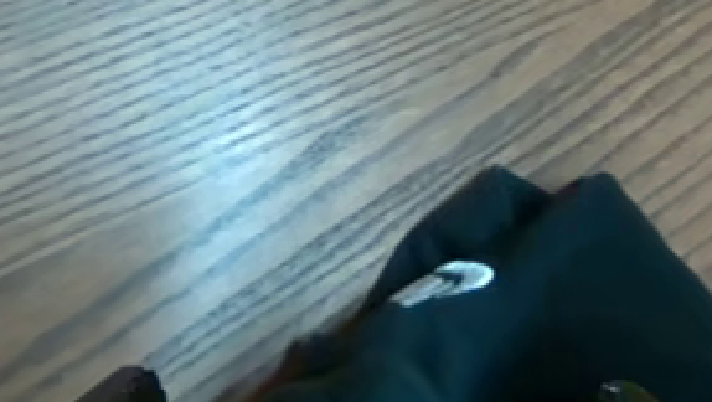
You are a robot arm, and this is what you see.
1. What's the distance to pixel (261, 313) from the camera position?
241 mm
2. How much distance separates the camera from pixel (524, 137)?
267 mm
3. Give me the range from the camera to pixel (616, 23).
280 mm
